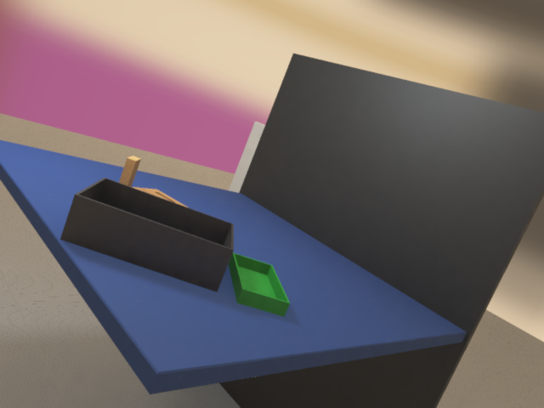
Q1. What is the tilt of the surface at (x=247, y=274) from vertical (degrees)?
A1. 90 deg

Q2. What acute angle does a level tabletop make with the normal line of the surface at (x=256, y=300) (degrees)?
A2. 0 deg

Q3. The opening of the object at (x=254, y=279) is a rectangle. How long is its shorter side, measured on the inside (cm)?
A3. 8.1 centimeters

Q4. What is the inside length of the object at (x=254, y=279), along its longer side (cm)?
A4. 17.3 centimeters

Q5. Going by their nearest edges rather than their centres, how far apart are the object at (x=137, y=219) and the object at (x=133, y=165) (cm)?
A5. 23.5 centimeters

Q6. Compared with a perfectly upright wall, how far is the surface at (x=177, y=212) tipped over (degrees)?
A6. 0 deg

